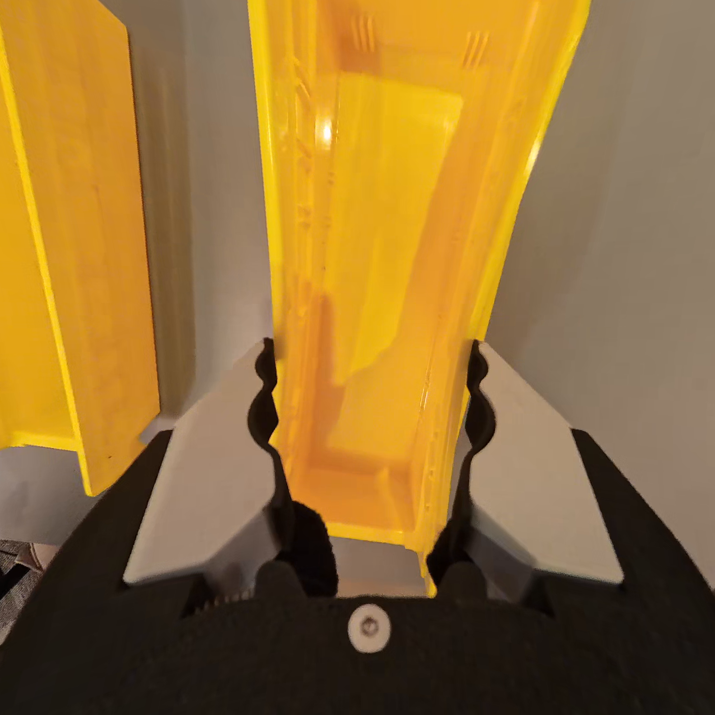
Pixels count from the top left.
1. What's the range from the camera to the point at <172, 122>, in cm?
25.2 centimeters
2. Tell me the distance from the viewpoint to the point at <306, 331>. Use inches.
7.9 inches
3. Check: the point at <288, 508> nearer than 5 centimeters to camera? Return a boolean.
False
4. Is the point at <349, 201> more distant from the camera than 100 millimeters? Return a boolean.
True
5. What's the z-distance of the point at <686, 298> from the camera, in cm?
26.3 centimeters
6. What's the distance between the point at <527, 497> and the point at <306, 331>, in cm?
15.2 centimeters
